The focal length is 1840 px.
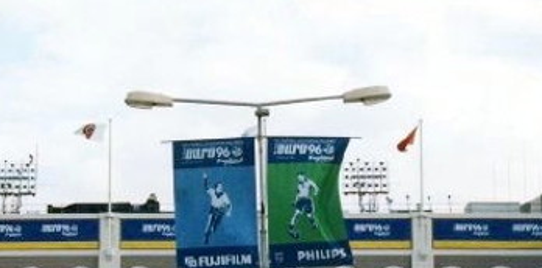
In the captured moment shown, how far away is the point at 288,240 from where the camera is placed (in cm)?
2416

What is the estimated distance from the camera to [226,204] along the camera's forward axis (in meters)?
24.4

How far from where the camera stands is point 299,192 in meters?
24.3

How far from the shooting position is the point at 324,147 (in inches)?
967

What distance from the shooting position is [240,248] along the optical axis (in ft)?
80.0

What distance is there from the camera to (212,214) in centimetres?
2450

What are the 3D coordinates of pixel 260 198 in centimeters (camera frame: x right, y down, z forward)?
(-14, 87, 2486)

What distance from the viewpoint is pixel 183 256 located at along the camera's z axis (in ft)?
80.4

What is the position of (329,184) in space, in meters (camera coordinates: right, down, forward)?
(0.77, 0.67, 24.32)

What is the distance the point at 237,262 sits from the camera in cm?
2460

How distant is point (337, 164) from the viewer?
24.5 m

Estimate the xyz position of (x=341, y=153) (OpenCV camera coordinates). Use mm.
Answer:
(947, 261, 24730)
